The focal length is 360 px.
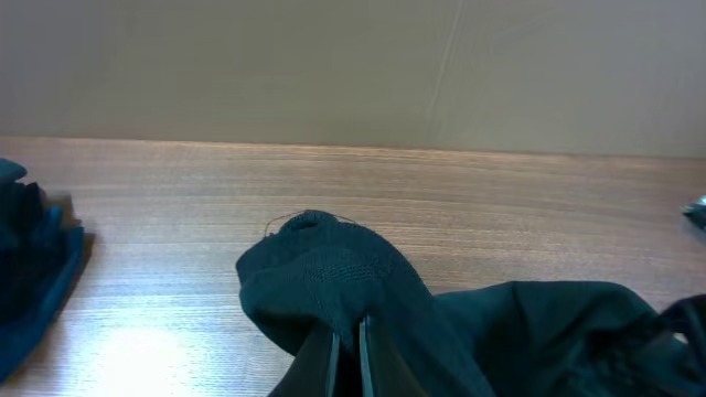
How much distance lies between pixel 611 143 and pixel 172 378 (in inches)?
24.88

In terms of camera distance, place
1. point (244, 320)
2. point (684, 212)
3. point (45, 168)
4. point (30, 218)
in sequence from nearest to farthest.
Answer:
point (244, 320) → point (30, 218) → point (684, 212) → point (45, 168)

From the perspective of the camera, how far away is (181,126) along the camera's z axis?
0.526 meters

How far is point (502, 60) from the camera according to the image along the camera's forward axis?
41.7cm

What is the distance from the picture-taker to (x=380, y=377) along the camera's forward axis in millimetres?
61

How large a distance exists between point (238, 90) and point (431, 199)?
0.295 m

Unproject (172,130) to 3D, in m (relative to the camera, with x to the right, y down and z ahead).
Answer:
(-0.272, -0.103, 0.535)

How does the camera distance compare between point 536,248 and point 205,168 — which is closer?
point 536,248

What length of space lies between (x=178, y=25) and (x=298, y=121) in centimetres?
18.3

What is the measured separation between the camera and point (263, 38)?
1.343 feet

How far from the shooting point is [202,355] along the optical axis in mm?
362

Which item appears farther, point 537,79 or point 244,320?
point 537,79

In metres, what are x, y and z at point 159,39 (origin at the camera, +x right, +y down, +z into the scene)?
(-0.228, -0.188, 0.416)

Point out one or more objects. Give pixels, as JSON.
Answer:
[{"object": "black fabric", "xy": [330, 265]}]

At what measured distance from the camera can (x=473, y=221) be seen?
0.463 meters

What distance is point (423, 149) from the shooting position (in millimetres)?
539

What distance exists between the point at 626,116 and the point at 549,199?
0.148m

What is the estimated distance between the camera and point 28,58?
0.448m
